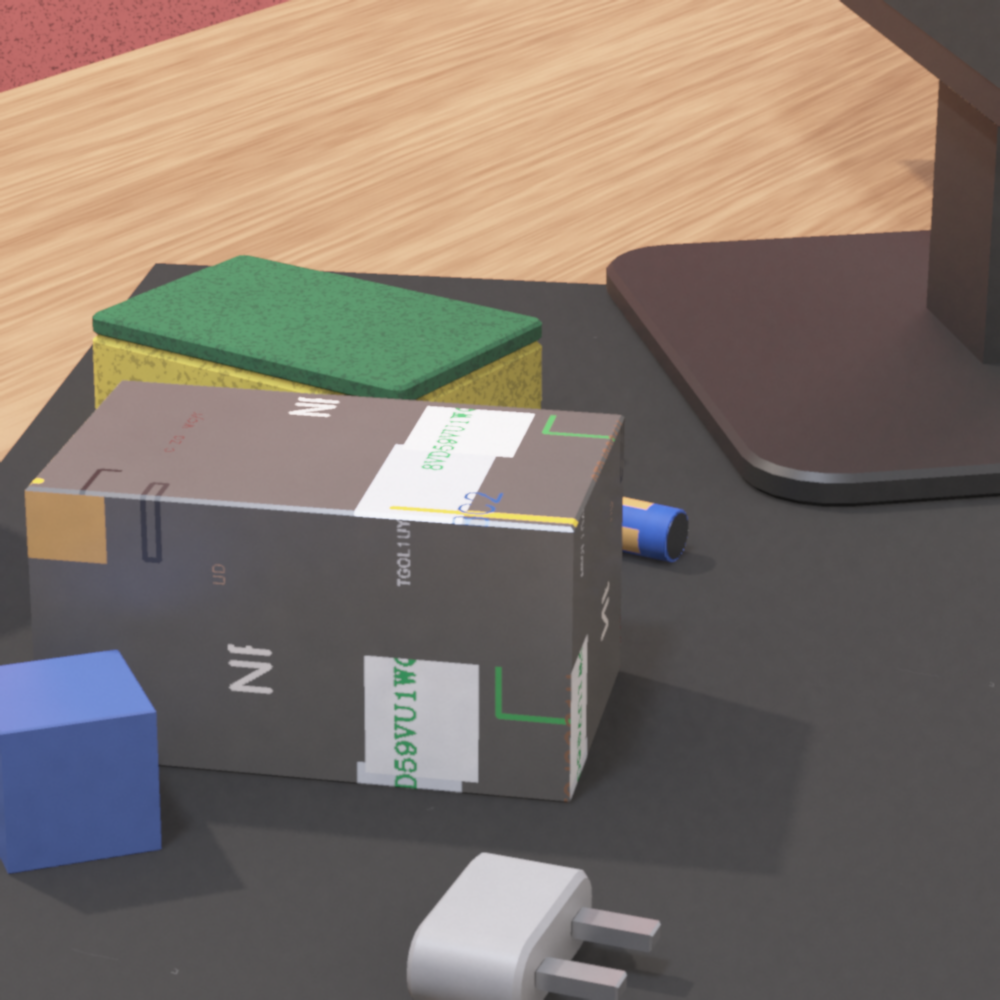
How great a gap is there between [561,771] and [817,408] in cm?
24.7

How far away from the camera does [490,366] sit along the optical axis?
929 millimetres

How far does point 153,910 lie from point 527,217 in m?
0.519

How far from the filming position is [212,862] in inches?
28.41

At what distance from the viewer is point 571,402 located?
3.264ft

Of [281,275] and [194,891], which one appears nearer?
[194,891]

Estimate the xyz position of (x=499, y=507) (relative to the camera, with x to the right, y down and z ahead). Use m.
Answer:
(0.000, 0.002, 0.734)

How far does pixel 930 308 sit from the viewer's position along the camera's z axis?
3.428 ft

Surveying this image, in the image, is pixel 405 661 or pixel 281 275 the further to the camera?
pixel 281 275

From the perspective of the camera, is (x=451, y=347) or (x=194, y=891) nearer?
(x=194, y=891)

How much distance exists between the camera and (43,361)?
103.2 cm

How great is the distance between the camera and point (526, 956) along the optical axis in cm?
65.1

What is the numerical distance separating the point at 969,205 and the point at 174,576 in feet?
1.151

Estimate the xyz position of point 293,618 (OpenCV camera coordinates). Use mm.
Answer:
(-46, 27, 744)

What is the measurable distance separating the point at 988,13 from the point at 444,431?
255mm

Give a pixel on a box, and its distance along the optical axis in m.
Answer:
[342, 581], 0.738 m

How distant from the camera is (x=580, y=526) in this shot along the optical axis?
73.3 centimetres

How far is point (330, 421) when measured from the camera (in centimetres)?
78.5
